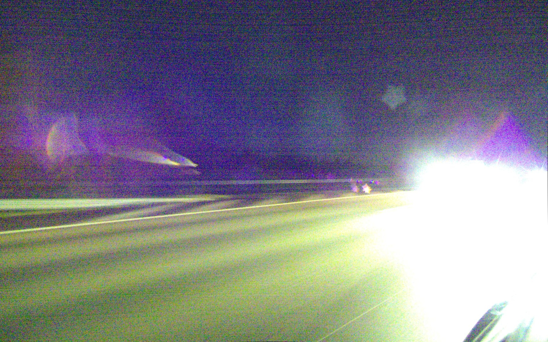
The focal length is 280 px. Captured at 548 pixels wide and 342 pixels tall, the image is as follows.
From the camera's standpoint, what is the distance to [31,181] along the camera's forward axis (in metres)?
20.0

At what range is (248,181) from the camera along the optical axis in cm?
2462

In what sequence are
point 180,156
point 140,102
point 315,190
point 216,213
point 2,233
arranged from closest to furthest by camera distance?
point 2,233 < point 216,213 < point 315,190 < point 140,102 < point 180,156

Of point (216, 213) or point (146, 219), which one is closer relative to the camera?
point (146, 219)

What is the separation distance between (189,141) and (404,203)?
1878 centimetres

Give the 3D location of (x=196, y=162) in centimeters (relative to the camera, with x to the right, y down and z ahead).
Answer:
(-654, -44, 2505)

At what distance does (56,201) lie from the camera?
1039cm

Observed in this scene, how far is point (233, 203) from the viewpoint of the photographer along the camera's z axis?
12571 mm

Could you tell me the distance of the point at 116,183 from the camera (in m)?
20.2

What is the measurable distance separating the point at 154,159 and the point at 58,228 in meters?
18.6

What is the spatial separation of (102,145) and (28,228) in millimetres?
17258

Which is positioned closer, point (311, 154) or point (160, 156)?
point (160, 156)

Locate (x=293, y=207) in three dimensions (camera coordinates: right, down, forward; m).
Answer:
(0.93, 1.55, 11.31)

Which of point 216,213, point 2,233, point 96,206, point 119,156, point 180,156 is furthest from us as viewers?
point 180,156

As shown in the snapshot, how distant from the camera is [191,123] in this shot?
87.8 feet

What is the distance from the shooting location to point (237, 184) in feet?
79.5

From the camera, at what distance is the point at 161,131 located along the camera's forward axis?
24.3 m

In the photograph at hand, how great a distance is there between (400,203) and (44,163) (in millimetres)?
24576

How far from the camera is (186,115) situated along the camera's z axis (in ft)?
87.0

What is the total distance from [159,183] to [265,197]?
33.1 feet

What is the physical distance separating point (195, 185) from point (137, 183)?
4.63 metres

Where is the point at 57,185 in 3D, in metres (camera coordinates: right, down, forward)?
(-14.09, 1.13, 18.74)

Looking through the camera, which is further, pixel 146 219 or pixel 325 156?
pixel 325 156
